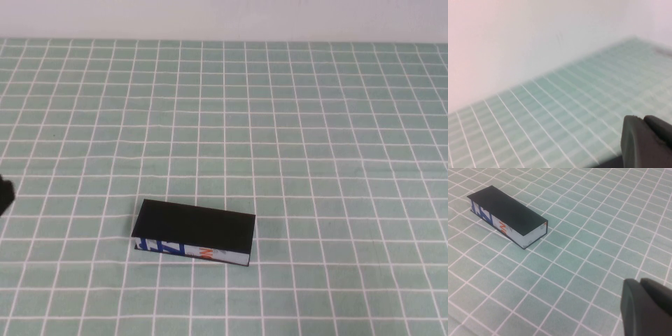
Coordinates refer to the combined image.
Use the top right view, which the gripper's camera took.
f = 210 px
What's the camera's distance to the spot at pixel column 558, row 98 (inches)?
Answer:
28 in
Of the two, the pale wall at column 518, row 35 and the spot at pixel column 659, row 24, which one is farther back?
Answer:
the spot at pixel column 659, row 24
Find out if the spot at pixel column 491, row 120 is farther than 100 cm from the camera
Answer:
no
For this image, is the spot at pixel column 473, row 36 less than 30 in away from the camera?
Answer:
yes
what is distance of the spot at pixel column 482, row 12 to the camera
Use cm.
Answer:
61 cm
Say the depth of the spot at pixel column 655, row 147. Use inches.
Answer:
3 in
